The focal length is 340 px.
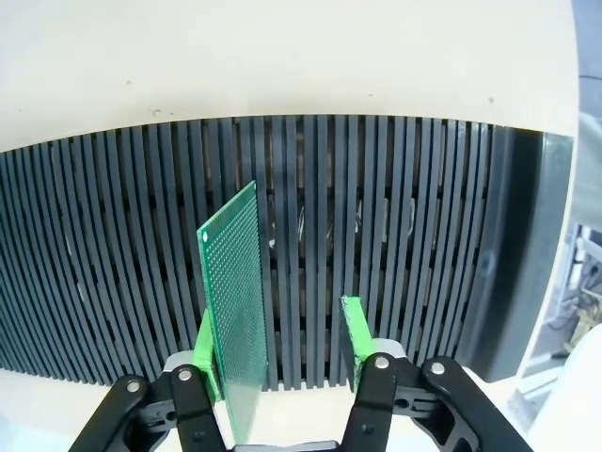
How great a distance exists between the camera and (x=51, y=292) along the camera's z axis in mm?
185

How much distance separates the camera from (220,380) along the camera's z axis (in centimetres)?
11.4

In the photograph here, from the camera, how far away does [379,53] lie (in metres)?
0.18

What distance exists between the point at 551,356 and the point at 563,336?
0.13m

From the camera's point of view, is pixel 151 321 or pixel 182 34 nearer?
pixel 182 34

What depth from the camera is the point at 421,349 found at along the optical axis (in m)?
0.22

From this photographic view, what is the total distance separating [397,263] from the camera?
0.20 meters

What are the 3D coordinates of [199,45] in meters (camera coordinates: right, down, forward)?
(-0.057, -0.105, 0.166)

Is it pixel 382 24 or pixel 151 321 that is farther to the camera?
pixel 151 321

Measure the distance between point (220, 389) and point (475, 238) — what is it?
0.17m

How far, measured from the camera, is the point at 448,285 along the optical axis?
20.8 cm

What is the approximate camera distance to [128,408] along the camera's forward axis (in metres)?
0.08

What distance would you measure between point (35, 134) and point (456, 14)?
283mm

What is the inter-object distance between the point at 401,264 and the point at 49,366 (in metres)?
0.28

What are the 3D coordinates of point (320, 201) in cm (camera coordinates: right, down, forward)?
(1.0, -1.7, 18.1)

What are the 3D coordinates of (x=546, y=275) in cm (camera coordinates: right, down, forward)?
(16.2, 2.8, 18.3)

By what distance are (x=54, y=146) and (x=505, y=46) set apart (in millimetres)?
291

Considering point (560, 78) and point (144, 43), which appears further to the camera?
point (560, 78)

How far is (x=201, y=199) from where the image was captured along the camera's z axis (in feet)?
0.57

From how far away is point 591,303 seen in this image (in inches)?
53.08

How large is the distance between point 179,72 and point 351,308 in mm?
155
